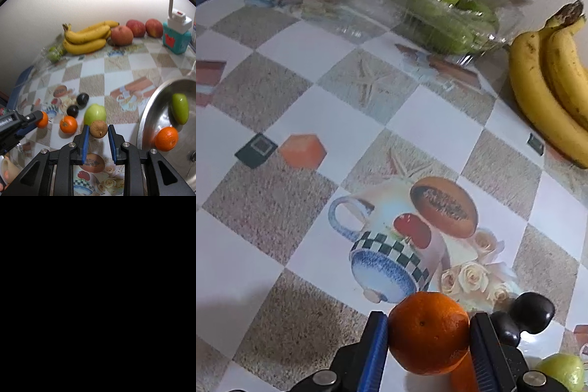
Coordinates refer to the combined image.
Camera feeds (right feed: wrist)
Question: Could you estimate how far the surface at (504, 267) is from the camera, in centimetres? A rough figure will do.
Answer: Around 20 cm.

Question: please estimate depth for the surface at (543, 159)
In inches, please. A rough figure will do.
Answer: Around 10 in.

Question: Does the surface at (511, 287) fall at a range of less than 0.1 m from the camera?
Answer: No.

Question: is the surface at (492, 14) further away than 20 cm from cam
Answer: Yes.

